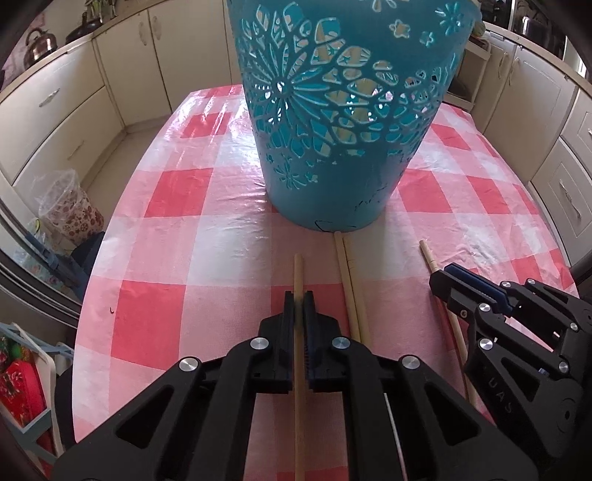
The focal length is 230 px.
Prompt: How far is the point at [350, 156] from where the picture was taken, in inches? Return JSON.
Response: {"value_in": 3.8}

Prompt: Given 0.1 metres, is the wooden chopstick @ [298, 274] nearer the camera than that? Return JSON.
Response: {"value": false}

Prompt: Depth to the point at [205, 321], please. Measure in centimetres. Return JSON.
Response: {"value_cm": 12.2}

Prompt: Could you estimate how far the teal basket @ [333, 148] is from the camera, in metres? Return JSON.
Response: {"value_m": 0.095}

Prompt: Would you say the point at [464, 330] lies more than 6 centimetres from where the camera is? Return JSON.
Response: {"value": true}

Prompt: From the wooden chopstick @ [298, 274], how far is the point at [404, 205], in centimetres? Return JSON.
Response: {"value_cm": 11.0}

